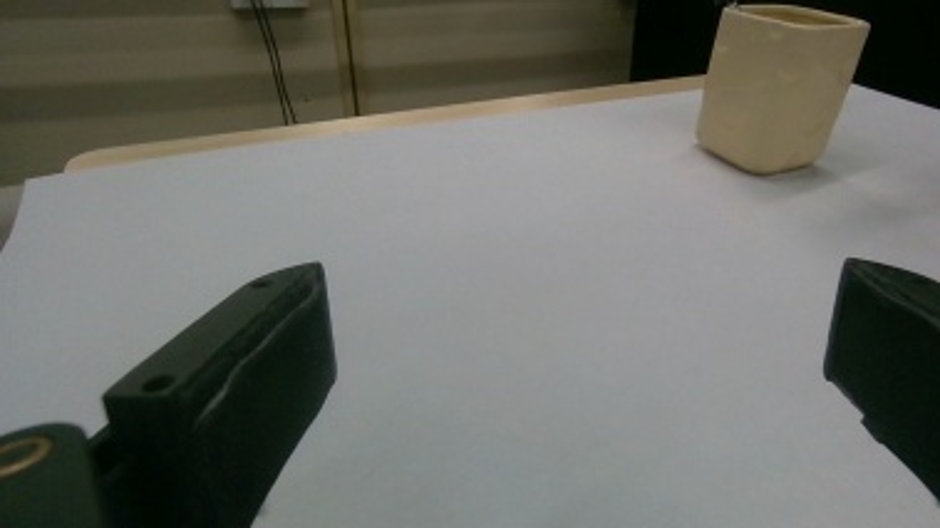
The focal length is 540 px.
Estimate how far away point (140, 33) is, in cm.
116.6
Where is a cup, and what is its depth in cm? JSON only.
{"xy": [787, 50], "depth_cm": 35.5}
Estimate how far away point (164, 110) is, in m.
1.261
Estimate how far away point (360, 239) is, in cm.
30.7
